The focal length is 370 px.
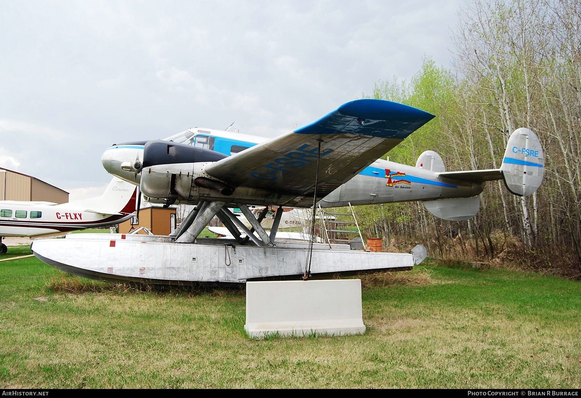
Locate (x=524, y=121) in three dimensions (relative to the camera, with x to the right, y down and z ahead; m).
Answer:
(7.89, -2.62, 12.66)

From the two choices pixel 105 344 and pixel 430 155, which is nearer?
pixel 105 344

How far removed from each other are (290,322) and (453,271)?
893 centimetres

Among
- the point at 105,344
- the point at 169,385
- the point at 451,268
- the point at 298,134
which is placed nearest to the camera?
the point at 169,385

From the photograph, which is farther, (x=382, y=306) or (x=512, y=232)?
(x=512, y=232)

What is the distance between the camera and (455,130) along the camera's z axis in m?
19.3

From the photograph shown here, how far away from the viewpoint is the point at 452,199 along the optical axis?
397 inches

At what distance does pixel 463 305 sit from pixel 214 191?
17.0 feet

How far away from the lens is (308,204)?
904 cm

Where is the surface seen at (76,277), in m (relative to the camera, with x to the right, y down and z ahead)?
(-4.51, 1.66, 7.91)

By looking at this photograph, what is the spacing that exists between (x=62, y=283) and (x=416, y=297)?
23.5 ft

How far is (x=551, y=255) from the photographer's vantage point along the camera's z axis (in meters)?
11.1

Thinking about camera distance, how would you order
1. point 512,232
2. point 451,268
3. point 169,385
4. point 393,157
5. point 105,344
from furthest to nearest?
point 393,157 → point 512,232 → point 451,268 → point 105,344 → point 169,385

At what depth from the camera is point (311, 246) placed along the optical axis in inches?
196

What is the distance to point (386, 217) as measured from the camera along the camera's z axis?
21.1 m

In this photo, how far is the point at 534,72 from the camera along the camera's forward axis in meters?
12.9

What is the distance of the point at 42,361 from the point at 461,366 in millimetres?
3922

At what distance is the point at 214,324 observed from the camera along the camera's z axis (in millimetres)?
5246

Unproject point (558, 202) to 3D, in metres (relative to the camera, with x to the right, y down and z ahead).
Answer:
(8.75, 0.13, 12.22)

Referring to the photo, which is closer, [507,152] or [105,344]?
[105,344]

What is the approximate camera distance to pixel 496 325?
5.35 m

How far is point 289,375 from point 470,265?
1098 cm

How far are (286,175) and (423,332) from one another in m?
3.53
